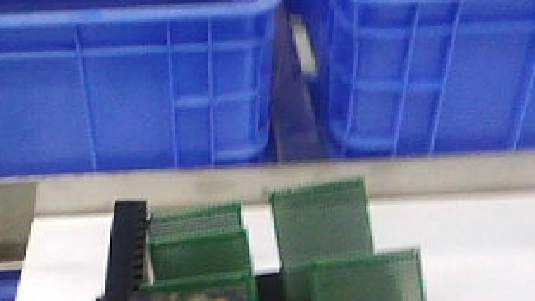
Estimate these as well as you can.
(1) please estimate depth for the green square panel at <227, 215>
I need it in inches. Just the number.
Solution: 20.2
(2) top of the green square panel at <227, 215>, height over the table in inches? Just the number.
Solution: 3.5
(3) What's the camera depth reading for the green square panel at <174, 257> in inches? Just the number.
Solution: 19.5
